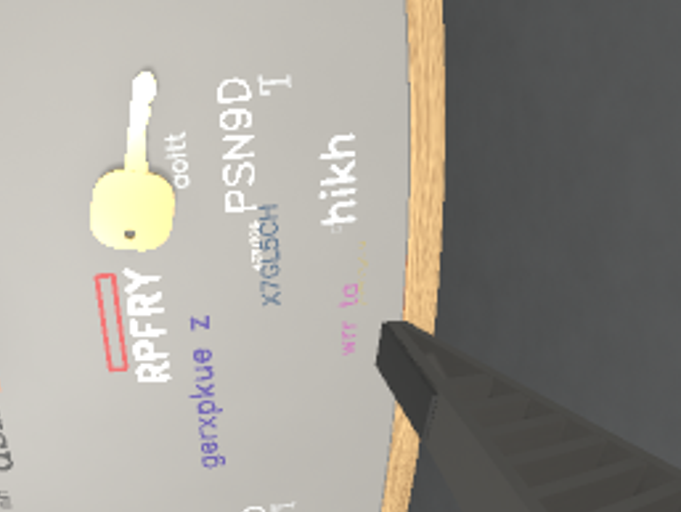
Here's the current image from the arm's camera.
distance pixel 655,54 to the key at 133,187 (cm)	47.3
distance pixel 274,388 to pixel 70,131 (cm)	12.9
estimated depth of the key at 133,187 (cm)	19.6
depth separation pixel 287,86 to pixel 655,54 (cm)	27.9
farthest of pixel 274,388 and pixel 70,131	pixel 274,388
